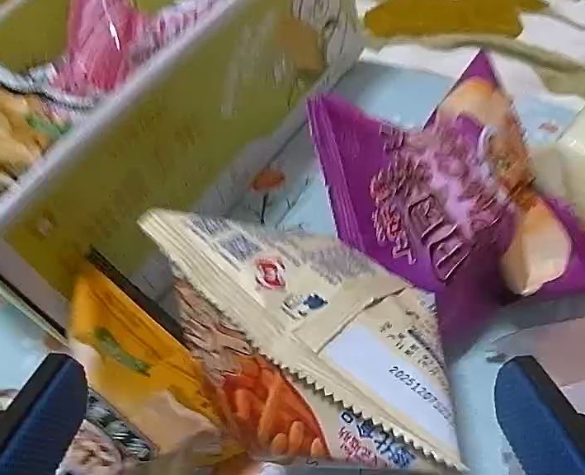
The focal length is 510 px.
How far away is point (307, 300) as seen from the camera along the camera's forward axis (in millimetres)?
142

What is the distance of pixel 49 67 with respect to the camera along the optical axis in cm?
35.4

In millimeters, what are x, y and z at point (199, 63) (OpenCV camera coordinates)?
(-45, -83, 230)

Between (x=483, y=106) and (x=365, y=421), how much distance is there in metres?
0.14

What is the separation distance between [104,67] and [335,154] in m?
0.15

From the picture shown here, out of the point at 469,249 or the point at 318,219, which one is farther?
the point at 318,219

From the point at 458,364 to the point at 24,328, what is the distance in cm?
26.5

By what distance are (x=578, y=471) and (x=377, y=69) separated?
338 mm

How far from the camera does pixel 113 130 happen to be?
0.674 ft

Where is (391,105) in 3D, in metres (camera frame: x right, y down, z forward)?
(0.067, -0.089, 0.329)

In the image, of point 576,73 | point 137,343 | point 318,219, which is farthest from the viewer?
point 576,73

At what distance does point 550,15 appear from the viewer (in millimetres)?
605

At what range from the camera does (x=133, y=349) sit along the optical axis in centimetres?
20.0

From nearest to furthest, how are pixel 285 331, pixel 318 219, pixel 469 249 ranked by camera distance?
pixel 285 331 < pixel 469 249 < pixel 318 219

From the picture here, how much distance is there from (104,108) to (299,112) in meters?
0.15

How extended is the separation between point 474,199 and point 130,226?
0.16 meters

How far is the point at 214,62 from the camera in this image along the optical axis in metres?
0.24

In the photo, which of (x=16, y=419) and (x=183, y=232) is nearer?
(x=16, y=419)

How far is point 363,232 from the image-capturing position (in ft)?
0.71

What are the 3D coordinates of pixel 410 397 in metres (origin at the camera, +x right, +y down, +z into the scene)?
(0.030, 0.041, 0.123)

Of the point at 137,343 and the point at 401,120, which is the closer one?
the point at 137,343

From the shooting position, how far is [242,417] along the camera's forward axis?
0.14m

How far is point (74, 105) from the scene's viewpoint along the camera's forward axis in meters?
0.26
